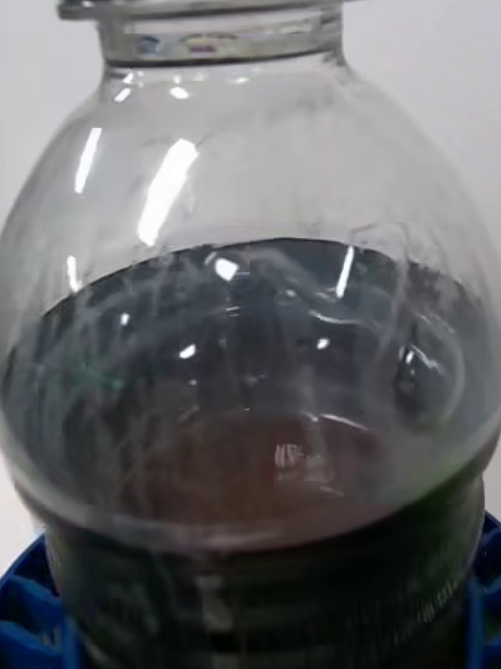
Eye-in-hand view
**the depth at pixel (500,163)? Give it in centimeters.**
Pixel (500,163) sits about 23.1 cm away.

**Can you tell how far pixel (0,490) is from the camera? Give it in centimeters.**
I'd estimate 59.5 cm.

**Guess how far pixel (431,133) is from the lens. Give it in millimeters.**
Maybe 251 mm.

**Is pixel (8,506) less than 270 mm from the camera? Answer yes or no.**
No.

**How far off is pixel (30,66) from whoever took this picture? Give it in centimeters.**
Roughly 55.9 cm from the viewpoint.

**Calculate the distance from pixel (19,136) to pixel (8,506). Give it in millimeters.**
Roughly 393 mm in a straight line.

